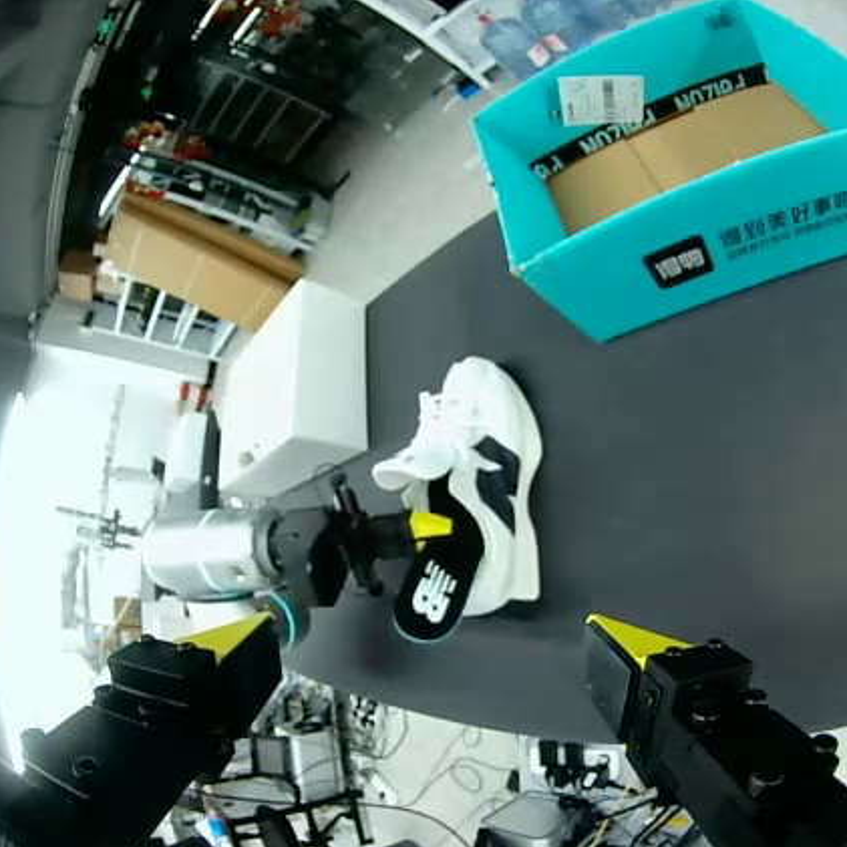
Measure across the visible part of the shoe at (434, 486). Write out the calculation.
True size ≈ 15.8 cm
Opposite edges: (379, 486), (530, 486)
Size in the image = 530 − 379 = 151 px
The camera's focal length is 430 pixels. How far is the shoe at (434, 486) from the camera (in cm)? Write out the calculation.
Depth = focal length × true size / size in the image = 430 × 15.8 / 151 = 45.0 cm
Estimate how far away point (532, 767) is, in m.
1.024
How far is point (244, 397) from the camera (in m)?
0.815
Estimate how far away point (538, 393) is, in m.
0.468
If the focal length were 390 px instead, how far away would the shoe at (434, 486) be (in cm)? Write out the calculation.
Depth = focal length × true size / size in the image = 390 × 15.8 / 151 = 40.8 cm
